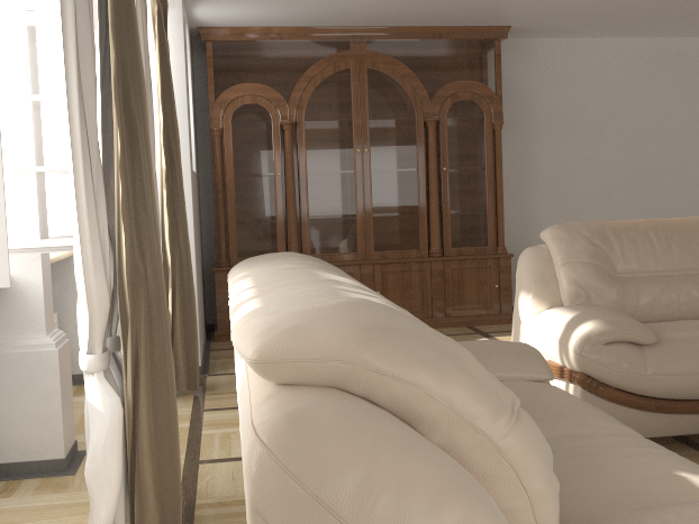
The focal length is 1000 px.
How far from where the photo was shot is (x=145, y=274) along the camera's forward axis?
307cm

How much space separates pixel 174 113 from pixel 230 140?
2063mm

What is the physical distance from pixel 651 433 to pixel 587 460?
72.0 inches

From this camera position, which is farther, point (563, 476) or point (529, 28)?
point (529, 28)

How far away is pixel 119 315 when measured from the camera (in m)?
3.25

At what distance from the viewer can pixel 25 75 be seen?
3.96 meters

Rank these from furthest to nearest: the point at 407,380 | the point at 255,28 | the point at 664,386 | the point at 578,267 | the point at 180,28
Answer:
the point at 255,28
the point at 180,28
the point at 578,267
the point at 664,386
the point at 407,380

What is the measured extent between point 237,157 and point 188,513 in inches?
170

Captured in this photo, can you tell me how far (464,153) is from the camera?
7.64m

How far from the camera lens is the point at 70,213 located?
5.91 m

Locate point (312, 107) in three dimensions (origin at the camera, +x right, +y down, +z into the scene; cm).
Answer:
(-27, -116, 747)

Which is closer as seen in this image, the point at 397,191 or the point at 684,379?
the point at 684,379

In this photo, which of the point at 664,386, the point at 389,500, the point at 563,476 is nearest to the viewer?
the point at 389,500

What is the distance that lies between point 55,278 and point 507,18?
3.67m

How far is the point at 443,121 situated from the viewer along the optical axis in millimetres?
7598

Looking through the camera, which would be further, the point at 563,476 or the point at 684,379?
the point at 684,379

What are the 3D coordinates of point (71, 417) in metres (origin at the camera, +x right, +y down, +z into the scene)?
(-1.15, 0.65, 4.23)

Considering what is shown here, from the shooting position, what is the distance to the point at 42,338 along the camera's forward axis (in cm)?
401

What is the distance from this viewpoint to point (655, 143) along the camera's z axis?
8.41 m

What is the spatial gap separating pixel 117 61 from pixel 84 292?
0.69 meters

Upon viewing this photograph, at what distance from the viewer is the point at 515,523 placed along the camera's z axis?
4.73 ft

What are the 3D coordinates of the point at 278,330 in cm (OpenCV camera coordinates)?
(-10, 10, 145)

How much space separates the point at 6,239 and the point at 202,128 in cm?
568
